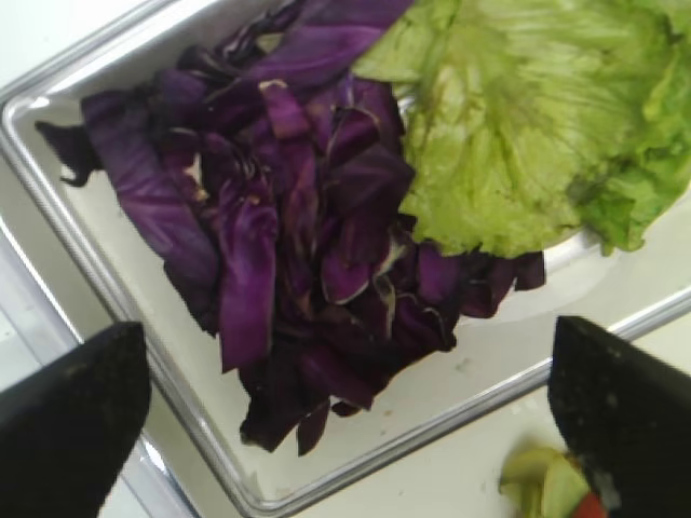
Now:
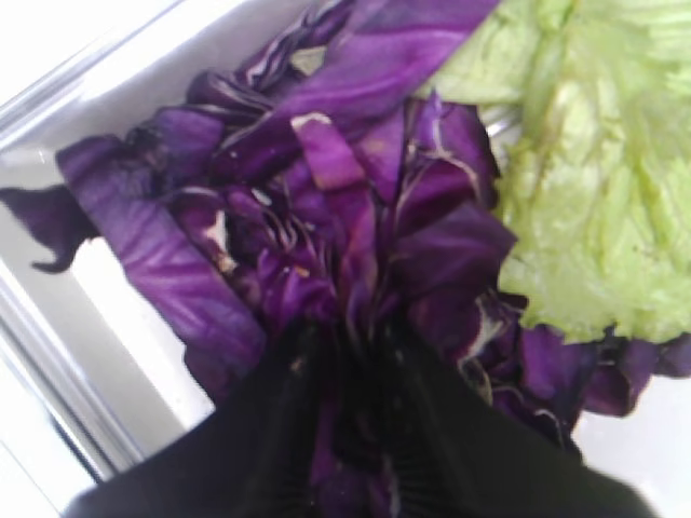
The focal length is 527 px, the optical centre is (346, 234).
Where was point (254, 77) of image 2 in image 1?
[228, 52]
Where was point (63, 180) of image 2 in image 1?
[83, 122]
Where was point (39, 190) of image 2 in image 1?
[64, 127]
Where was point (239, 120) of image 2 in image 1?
[216, 83]
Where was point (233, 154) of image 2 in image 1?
[211, 109]
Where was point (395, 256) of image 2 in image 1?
[328, 183]
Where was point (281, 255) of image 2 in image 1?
[240, 184]
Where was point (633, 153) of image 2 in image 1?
[493, 120]
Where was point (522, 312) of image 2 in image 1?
[412, 228]
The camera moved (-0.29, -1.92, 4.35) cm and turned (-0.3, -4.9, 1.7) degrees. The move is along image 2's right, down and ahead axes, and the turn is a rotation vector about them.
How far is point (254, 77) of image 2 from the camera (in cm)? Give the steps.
Same point in image 1: (228, 52)
Lens distortion: small
With the camera's turn undone = (228, 52) rotated by (0.3, 4.9, -1.7) degrees = (269, 55)
Parallax in y = 55 - 77 = -22 px
Pixels from centre = 55 - 234 = -179 px
Depth = (focal length · move down - pixels from centre · move ahead) / parallax = (527 · (-1.92) - (-179) · 4.35) / (-22) = (-1011.84 - (-778.65)) / (-22) = -233.19 / (-22) = 10.6 cm
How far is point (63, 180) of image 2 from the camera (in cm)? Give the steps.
Same point in image 1: (83, 122)
Lens distortion: small
With the camera's turn undone = (83, 122) rotated by (0.3, 4.9, -1.7) degrees = (134, 130)
Parallax in x = 134 - 63 = 71 px
Pixels from centre = 134 - 346 = -212 px
Depth = (focal length · move right - pixels from centre · move ahead) / parallax = (527 · (-0.29) - (-212) · 4.35) / 71 = (-152.83 - (-922.2)) / 71 = 769.37 / 71 = 10.8 cm
